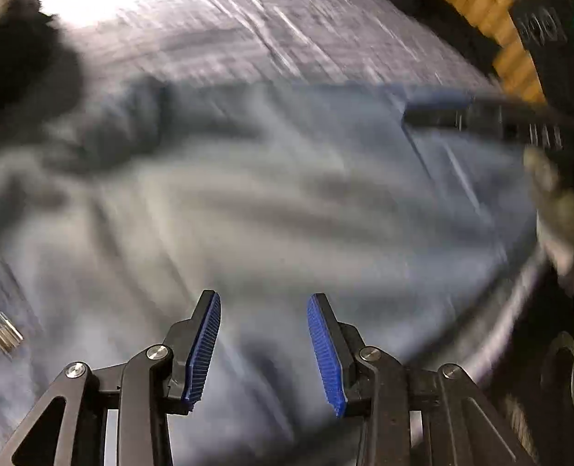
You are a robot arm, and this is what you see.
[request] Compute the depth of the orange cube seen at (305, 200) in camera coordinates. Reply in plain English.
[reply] There isn't an orange cube in this view.
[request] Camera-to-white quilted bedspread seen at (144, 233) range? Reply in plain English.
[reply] This image doesn't seem to have a white quilted bedspread in it.
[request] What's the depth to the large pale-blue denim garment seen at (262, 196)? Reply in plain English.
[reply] Close to 18.2 cm.
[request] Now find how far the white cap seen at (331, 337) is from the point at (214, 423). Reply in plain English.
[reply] I can't tell, because I don't see any white cap.
